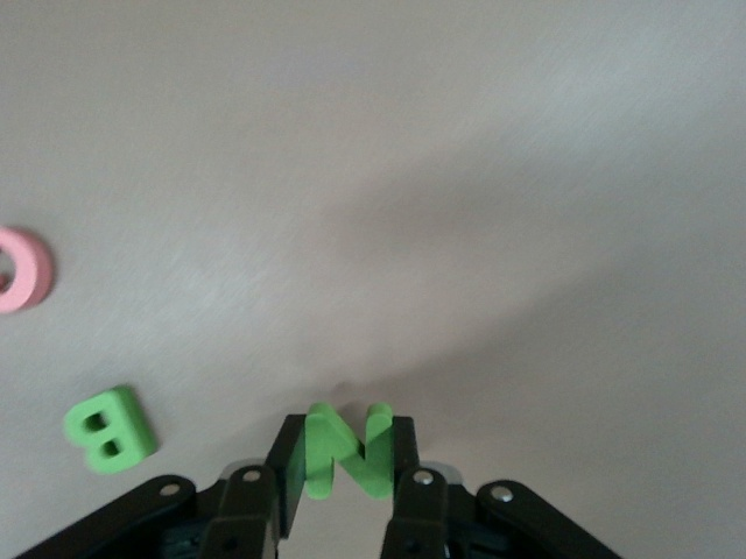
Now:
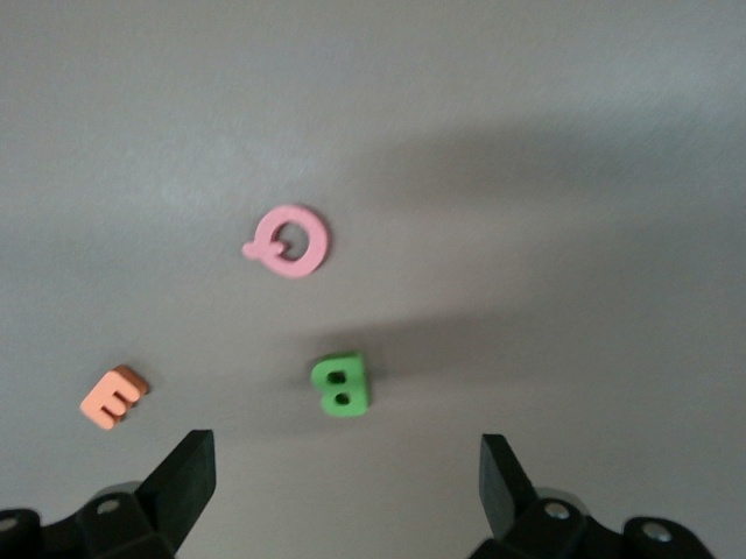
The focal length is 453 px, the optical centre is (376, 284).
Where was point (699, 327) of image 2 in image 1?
[513, 244]
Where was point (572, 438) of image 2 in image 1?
[417, 426]
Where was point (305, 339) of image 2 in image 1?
[58, 385]
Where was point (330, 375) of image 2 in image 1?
[88, 420]
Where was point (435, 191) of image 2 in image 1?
[151, 169]
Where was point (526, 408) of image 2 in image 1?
[346, 402]
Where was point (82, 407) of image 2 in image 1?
out of view
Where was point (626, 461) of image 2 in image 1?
[494, 438]
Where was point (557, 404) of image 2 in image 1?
[382, 387]
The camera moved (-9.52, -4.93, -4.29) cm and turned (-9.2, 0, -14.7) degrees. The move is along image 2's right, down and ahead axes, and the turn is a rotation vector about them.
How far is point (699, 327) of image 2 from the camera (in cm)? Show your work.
Same point in image 1: (513, 244)
Lens distortion: small
Corrected for the turn = (513, 244) rotated by (9.2, 0, 14.7) degrees = (531, 207)
Shift in x = 531 − 699 = -168 px
Pixels from centre = 531 − 376 = 155 px
Depth = (focal length × move right − pixels from centre × move ahead) / shift = (453 × (-9.52) − 155 × (-4.29)) / (-168) = (-4312.56 − (-664.95)) / (-168) = -3647.61 / (-168) = 21.7 cm
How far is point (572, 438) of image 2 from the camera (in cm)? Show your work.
Same point in image 1: (417, 426)
Lens distortion: small
Corrected for the turn = (417, 426) rotated by (9.2, 0, 14.7) degrees = (389, 356)
Shift in x = 389 − 572 = -183 px
Pixels from centre = 389 − 376 = 13 px
Depth = (focal length × move right − pixels from centre × move ahead) / shift = (453 × (-9.52) − 13 × (-4.29)) / (-183) = (-4312.56 − (-55.77)) / (-183) = -4256.79 / (-183) = 23.3 cm
